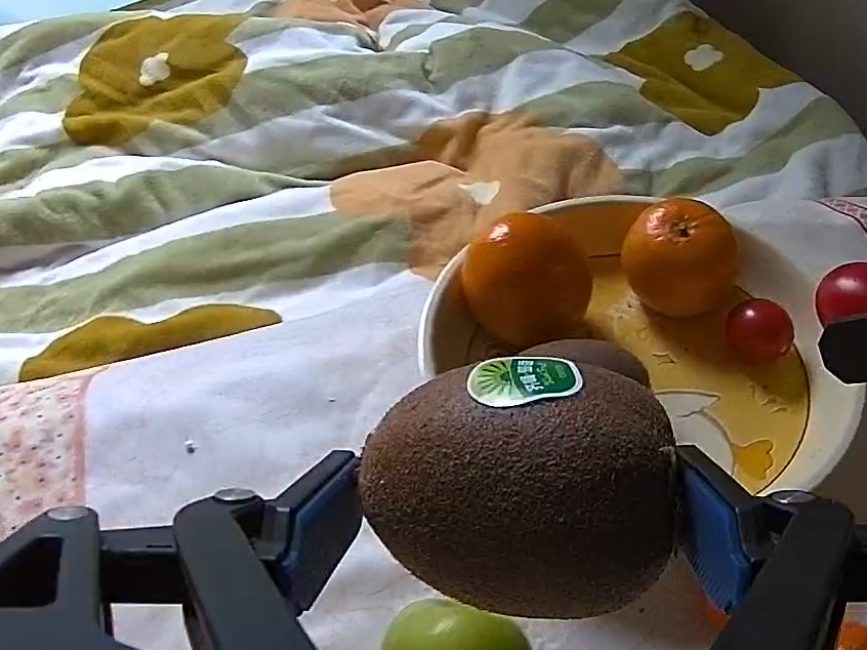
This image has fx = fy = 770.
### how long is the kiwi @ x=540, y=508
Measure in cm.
5.5 centimetres

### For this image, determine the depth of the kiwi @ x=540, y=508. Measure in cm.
12.0 centimetres

